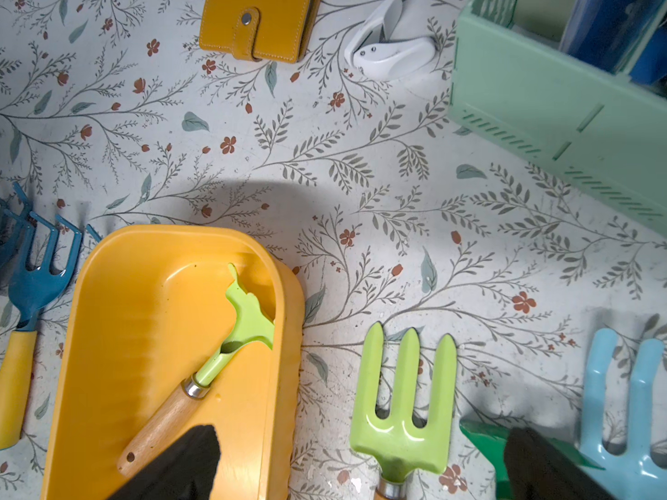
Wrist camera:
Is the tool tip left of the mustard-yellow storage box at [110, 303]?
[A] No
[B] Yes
A
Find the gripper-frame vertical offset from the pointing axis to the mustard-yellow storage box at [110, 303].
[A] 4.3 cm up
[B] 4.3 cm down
B
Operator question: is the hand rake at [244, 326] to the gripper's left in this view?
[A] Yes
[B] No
A
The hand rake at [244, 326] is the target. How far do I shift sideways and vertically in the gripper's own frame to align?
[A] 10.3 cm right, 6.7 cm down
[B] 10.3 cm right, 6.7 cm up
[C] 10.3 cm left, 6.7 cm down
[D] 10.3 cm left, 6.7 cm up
C
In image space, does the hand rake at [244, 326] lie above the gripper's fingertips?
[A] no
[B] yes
B
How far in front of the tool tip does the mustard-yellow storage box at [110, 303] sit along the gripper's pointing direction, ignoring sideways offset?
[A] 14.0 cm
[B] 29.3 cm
A
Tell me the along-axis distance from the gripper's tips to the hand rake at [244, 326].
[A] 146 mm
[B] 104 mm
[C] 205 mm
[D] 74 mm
A
